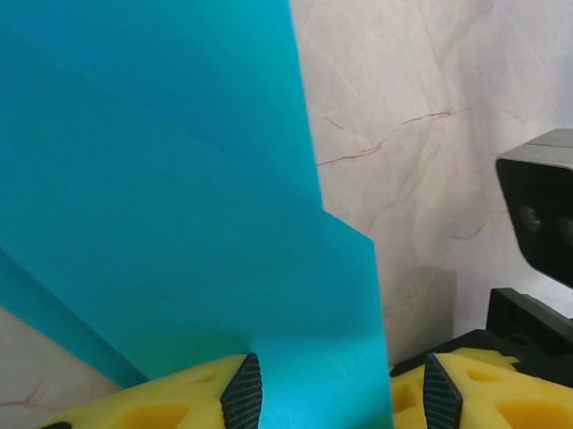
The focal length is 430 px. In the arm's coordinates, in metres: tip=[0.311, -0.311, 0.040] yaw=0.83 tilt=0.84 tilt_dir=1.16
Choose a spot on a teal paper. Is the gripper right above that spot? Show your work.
Teal paper: pixel (194, 257)
Going straight down, the gripper lands at: (309, 360)
Error right in the picture ≈ -0.023 m
Error up in the picture ≈ 0.030 m
Picture right, in the arm's axes = (cos(yaw), sin(yaw)) = (cos(0.83), sin(0.83)) = (0.675, 0.738)
Picture up, in the arm's axes = (-sin(yaw), cos(yaw)) = (-0.738, 0.675)
Move = error right · picture right + error up · picture up = -0.023 · (0.675, 0.738) + 0.030 · (-0.738, 0.675) = (-0.038, 0.003) m
New position = tip + move = (0.311, -0.311) + (-0.038, 0.003) = (0.273, -0.308) m
Length of the move = √((-0.038)² + 0.003²) = 0.038 m
Lined up (within 0.02 m)? 0.038 ≥ 0.02, so no
